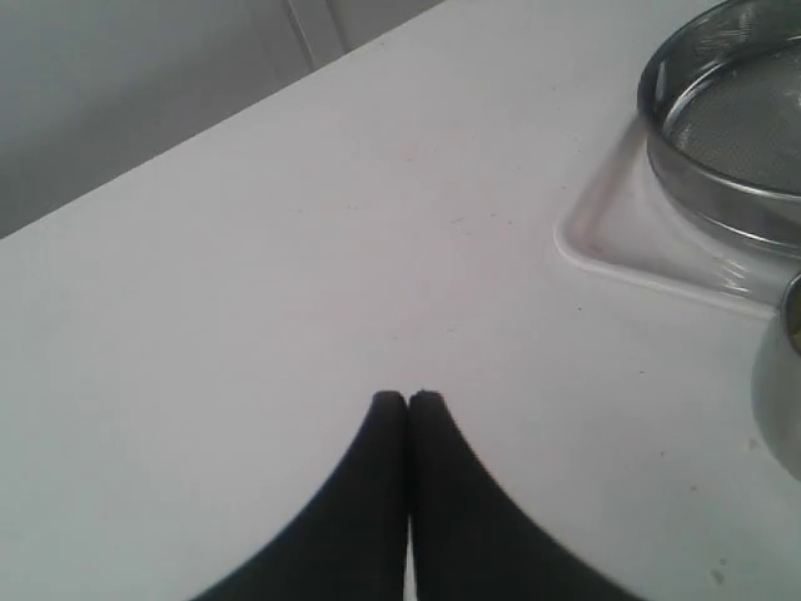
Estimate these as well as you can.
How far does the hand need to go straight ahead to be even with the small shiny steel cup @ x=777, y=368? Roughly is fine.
0.08 m
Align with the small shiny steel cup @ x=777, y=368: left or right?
Right
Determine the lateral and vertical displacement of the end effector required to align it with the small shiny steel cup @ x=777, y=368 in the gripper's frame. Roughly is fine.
Right by 0.12 m and down by 0.03 m
